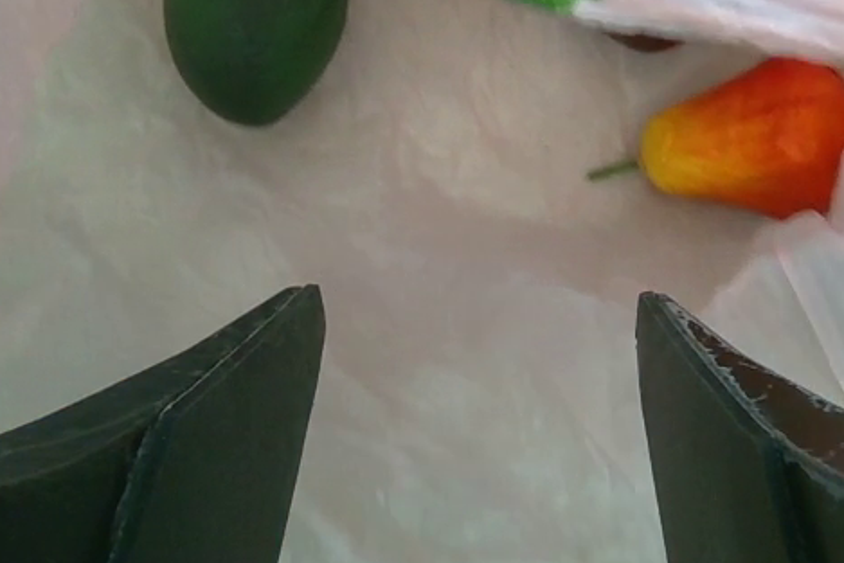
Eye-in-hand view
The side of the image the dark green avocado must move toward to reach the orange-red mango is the right.
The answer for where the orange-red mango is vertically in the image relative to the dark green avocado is down.
